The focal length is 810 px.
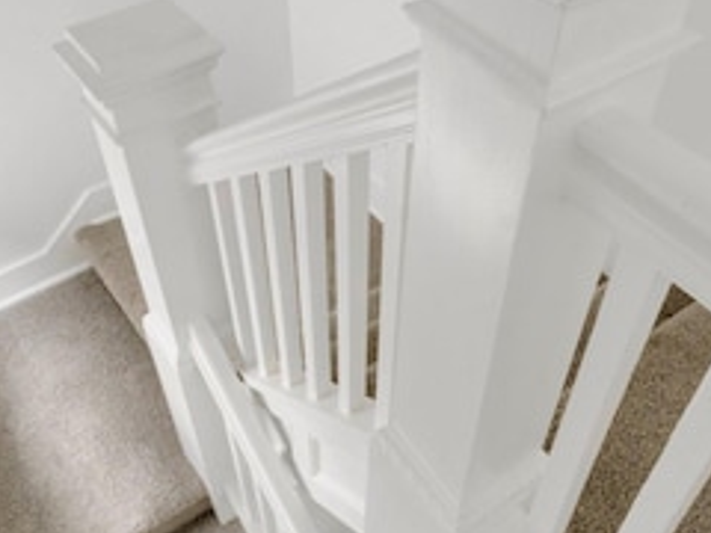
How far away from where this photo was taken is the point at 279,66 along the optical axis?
9.33 ft

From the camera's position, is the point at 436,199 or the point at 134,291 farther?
the point at 134,291

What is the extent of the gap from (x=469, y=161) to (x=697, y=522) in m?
0.95

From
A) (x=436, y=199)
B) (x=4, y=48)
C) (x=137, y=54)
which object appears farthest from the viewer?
(x=4, y=48)

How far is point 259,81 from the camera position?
2.84 metres

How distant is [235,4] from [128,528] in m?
1.59

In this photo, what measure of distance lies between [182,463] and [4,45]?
124 cm

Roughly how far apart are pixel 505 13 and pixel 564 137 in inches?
4.0

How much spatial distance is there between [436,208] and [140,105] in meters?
0.59

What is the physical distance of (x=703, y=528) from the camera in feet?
4.29

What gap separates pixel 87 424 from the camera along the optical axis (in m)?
2.39

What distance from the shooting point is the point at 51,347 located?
2617mm

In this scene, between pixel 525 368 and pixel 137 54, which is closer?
pixel 525 368

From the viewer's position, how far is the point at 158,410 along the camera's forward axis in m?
2.43

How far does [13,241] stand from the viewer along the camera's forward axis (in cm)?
263

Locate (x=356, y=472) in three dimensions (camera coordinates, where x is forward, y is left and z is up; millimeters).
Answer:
(1434, -6, -358)

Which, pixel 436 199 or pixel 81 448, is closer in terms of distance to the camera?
pixel 436 199

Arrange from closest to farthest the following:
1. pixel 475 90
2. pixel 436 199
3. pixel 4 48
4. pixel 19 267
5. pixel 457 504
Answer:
1. pixel 475 90
2. pixel 436 199
3. pixel 457 504
4. pixel 4 48
5. pixel 19 267

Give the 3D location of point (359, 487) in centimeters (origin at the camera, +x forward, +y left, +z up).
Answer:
(147, -1, -39)

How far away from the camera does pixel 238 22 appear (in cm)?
264

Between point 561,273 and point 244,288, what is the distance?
2.69 ft

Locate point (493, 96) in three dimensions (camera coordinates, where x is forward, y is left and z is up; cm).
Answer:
(60, -10, 13)

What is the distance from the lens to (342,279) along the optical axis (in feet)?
3.60
